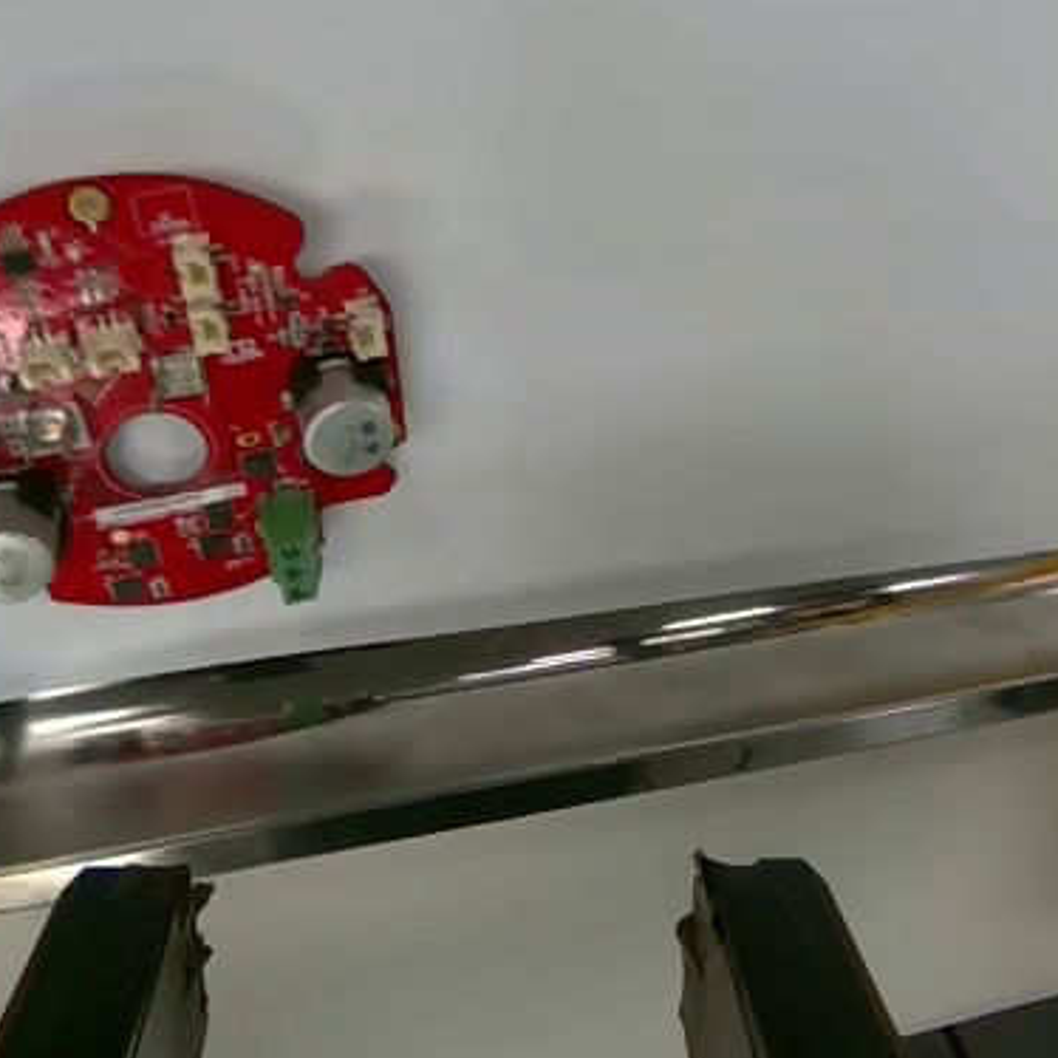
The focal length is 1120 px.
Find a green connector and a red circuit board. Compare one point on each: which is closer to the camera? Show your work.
Green connector: at (289, 530), depth: about 21.0 cm
Red circuit board: at (86, 309), depth: about 18.3 cm
Comparison: 18.3 < 21.0
Closer to the camera: red circuit board
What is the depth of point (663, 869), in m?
0.287
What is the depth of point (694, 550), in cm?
24.8
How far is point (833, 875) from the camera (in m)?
0.305
